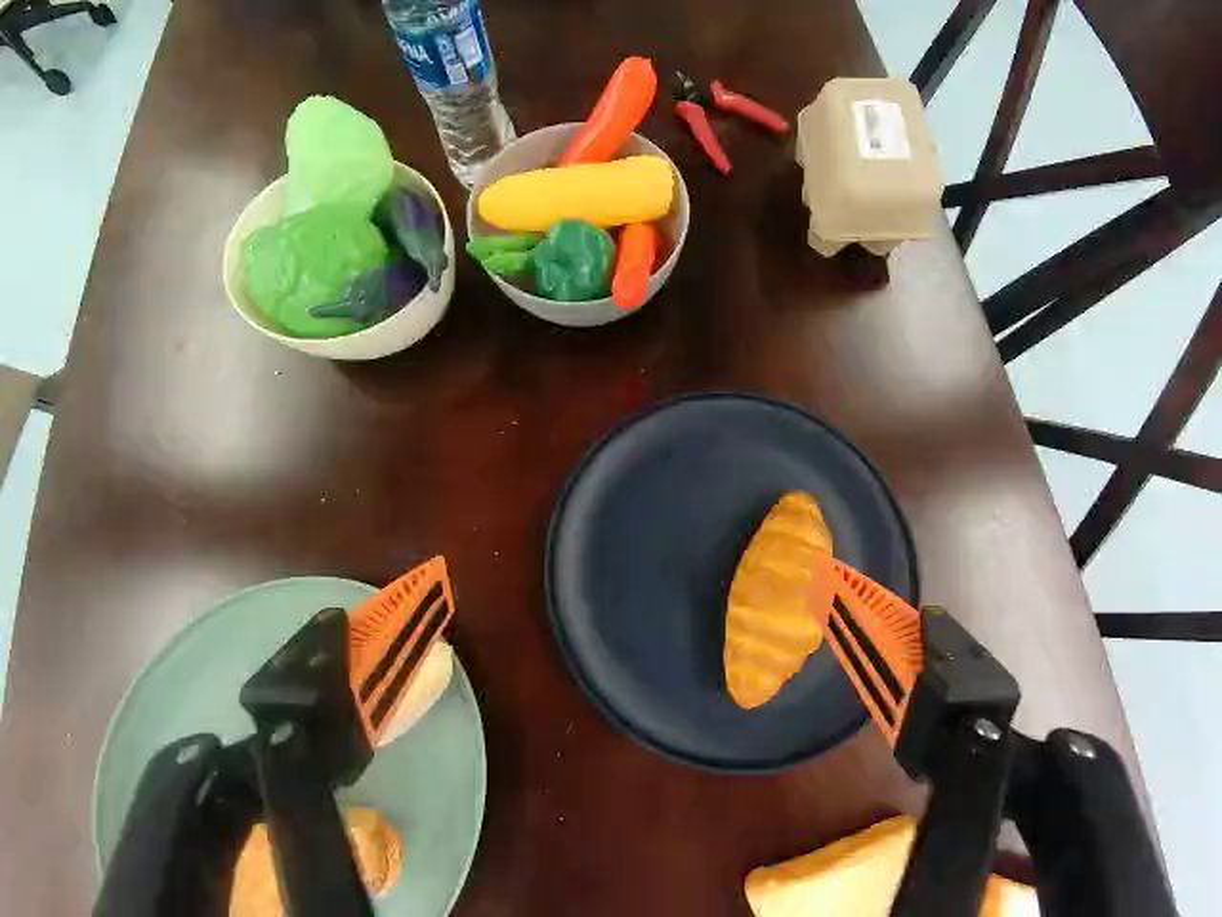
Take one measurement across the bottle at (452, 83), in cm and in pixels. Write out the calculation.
Actual size ≈ 5.6 cm
Edge pixels: (422, 94), (493, 71)
Size in the image = √((493 − 422)² + (94 − 71)²) = 75 px
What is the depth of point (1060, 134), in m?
1.310
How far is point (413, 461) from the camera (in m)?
0.354
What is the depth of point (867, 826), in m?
0.285
